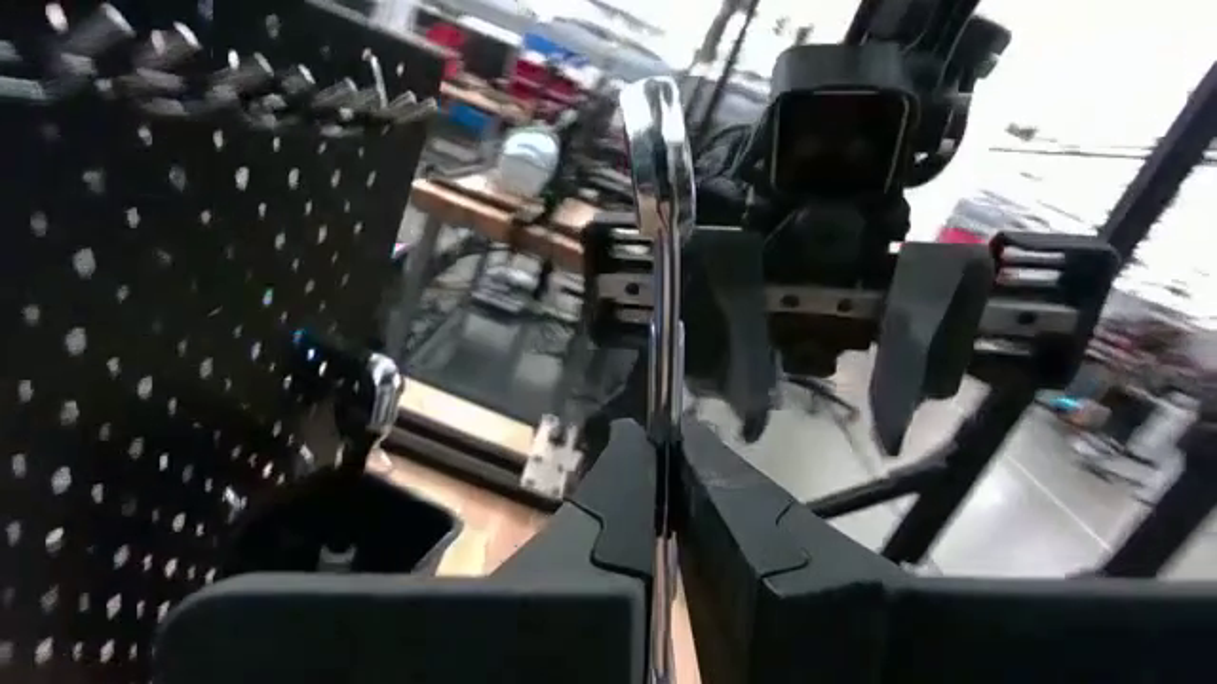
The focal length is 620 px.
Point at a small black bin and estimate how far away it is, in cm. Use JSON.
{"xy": [339, 513], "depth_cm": 34.0}
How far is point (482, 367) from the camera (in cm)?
271.8
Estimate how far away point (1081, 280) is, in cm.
21.2
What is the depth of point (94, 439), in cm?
19.6
